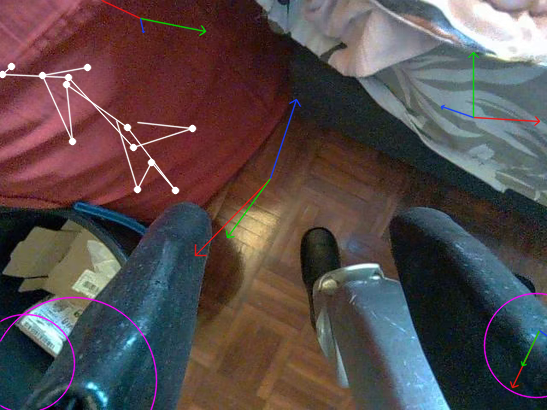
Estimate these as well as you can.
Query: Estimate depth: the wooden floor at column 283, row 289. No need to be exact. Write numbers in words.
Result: sixty-six centimetres
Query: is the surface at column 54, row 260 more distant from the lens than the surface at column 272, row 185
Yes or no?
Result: no
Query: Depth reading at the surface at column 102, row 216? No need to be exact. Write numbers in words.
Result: forty centimetres
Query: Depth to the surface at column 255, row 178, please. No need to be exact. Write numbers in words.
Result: sixty-seven centimetres
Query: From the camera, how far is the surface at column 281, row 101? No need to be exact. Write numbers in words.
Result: sixty-two centimetres
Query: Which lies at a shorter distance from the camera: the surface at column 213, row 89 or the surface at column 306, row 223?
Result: the surface at column 213, row 89
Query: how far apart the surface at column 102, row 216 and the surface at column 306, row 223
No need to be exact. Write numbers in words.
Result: thirty-seven centimetres
